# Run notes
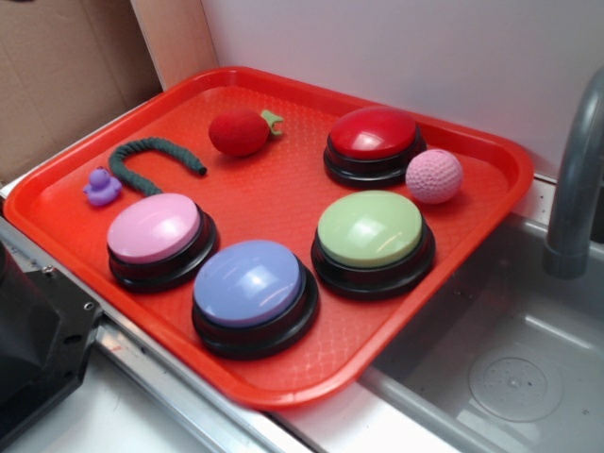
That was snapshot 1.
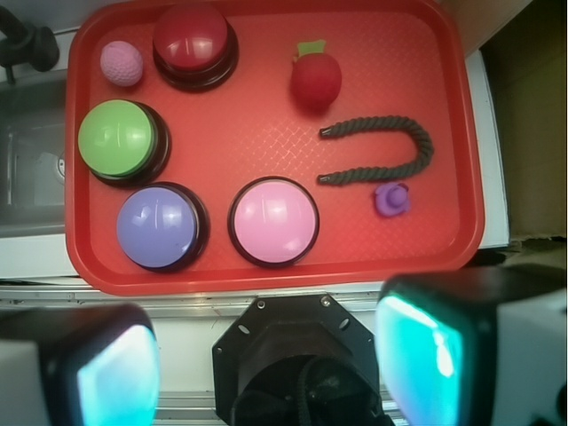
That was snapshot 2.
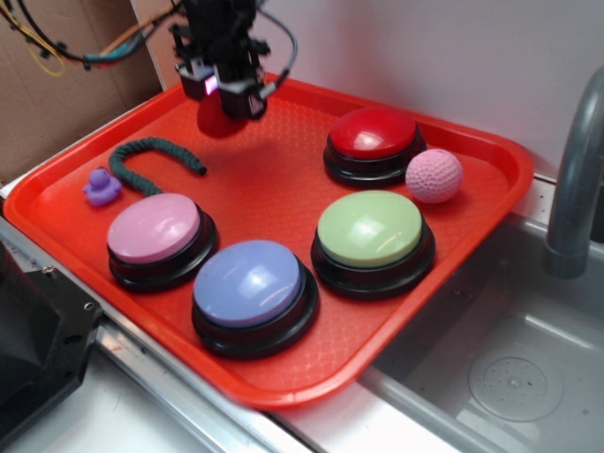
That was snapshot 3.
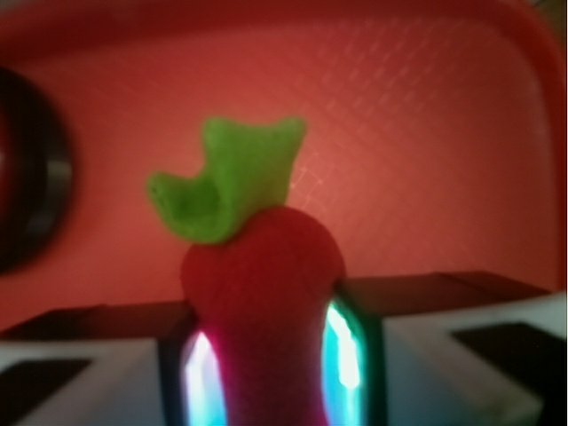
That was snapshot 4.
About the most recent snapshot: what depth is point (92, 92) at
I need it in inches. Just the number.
4.5
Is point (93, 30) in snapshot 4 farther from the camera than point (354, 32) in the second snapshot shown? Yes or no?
no
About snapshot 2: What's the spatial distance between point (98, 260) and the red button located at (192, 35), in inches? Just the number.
9.3
